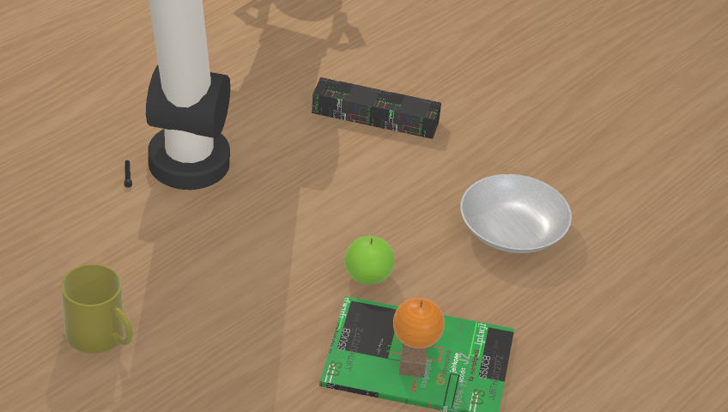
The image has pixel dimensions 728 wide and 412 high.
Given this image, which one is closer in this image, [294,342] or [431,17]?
[294,342]

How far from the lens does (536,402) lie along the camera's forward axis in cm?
217.5

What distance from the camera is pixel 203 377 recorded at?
2.168 meters

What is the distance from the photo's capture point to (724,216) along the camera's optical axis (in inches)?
97.64

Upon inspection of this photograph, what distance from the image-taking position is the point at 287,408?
84.12 inches

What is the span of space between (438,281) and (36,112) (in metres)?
0.716

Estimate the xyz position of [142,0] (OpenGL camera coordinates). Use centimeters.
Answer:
(-38.7, 35.9, -279.8)

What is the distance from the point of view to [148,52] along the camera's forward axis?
268.9 cm

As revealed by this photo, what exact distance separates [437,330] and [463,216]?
0.283 m

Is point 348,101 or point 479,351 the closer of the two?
point 479,351

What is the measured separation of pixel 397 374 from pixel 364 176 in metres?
0.418

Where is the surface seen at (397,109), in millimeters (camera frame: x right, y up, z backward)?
(54, 154, -2556)

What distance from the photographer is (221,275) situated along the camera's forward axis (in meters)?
2.312

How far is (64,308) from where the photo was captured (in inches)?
84.84

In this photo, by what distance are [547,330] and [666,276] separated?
22.4 centimetres

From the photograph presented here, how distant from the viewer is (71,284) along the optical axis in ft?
7.165

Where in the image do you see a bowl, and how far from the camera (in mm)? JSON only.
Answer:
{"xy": [515, 213], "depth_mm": 2448}

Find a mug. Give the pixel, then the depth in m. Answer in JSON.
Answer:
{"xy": [98, 318], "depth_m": 2.143}

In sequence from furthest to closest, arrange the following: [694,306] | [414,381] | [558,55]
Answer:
[558,55] → [694,306] → [414,381]
